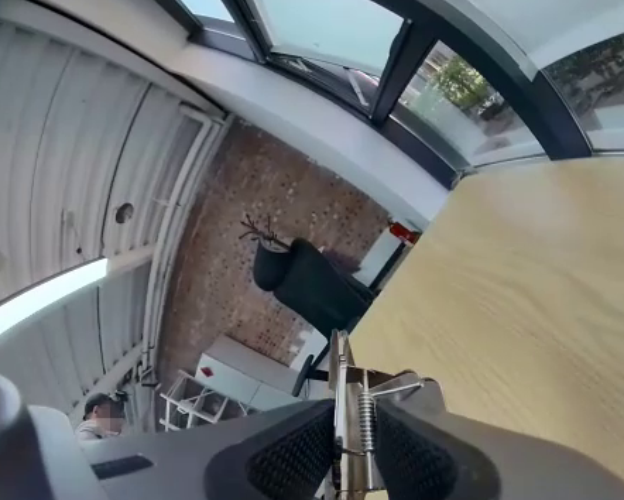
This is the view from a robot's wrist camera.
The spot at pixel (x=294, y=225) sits 260 cm from the camera.
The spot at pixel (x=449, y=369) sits 19 cm from the camera.
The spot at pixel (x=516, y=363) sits 12 cm from the camera.
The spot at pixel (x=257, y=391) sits 246 cm from the camera.
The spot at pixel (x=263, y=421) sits 6 cm from the camera.
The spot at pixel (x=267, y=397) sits 247 cm from the camera.
